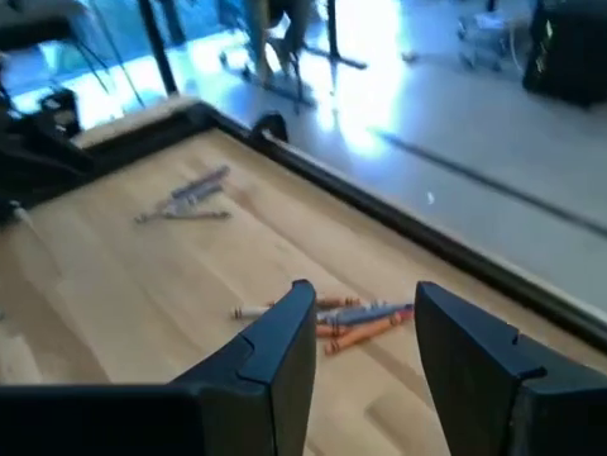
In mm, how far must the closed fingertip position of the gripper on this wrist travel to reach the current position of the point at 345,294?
315

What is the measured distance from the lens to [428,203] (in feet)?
6.189

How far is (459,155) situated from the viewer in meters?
2.152

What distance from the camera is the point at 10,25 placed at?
81.7cm

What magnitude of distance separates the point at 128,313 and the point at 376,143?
2068 millimetres

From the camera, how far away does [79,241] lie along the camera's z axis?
1.718 ft

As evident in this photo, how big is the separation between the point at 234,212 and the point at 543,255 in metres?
1.475

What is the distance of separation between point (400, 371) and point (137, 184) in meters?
0.453

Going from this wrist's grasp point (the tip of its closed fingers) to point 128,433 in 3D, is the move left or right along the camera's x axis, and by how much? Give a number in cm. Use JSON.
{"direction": "left", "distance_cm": 3.4}

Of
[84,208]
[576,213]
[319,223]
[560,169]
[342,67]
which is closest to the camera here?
[319,223]

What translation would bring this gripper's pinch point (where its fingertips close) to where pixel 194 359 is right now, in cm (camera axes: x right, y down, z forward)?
(-11.7, 10.1, 27.3)

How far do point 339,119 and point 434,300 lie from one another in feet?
8.473

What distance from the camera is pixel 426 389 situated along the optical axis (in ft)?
1.094

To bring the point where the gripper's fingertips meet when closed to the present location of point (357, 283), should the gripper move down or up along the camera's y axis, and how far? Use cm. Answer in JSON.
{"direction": "down", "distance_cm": 3.9}

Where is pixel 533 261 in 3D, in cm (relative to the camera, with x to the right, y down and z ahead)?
(90.4, 13.2, 154.8)

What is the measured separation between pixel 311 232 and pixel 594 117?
259.8 centimetres

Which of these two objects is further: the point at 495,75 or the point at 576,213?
the point at 495,75

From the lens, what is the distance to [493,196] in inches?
73.58

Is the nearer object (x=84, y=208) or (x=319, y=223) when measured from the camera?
(x=319, y=223)

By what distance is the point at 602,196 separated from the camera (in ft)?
5.848

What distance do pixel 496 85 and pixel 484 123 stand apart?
566mm

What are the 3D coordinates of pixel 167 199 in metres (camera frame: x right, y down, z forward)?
(-0.184, -0.039, 0.574)

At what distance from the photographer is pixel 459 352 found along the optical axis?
7.6cm

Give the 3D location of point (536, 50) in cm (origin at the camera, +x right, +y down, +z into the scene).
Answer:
(148.5, -113.1, 248.8)

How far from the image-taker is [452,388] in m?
0.080

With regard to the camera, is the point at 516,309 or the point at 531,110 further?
the point at 531,110

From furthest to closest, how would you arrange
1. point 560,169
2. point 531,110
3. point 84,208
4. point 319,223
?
point 531,110 > point 560,169 > point 84,208 > point 319,223
